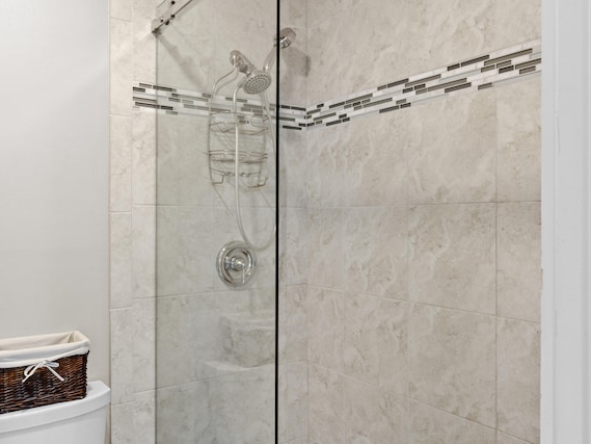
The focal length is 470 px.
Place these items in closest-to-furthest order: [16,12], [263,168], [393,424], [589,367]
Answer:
[589,367] → [263,168] → [16,12] → [393,424]

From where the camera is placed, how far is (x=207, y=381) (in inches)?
54.6

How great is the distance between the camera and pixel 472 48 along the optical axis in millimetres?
1416

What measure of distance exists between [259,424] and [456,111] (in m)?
1.07

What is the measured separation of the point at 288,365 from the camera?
6.75 feet

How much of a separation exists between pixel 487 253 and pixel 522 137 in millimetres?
333

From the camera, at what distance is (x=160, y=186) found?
164 centimetres

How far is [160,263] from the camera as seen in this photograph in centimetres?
164

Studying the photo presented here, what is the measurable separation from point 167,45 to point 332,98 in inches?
27.7

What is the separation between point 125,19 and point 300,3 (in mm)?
835

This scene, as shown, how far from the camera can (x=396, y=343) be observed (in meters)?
1.66

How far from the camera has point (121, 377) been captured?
5.25ft

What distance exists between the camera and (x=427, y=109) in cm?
156

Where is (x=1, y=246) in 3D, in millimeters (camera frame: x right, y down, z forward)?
(-886, 75, 1404)

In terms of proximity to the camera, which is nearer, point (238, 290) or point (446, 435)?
point (238, 290)

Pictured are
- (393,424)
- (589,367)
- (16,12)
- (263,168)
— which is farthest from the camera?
(393,424)

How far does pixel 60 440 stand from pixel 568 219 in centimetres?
144

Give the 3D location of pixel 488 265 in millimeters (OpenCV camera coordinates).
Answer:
(554, 125, 1363)

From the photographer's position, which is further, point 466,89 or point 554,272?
point 466,89

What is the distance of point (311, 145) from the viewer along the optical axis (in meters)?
2.10

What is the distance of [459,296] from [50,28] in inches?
60.2

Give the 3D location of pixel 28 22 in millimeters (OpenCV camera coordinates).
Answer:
(-826, -617, 1444)

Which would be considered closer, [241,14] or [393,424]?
[241,14]
